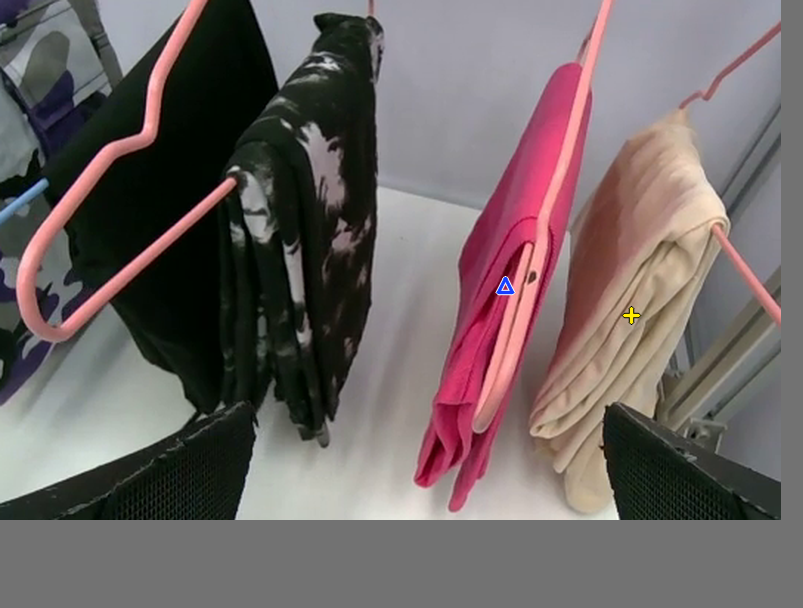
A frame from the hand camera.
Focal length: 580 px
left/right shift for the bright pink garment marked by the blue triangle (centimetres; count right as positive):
3.8
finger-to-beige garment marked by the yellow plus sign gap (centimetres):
22.3
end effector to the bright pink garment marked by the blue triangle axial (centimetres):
12.7
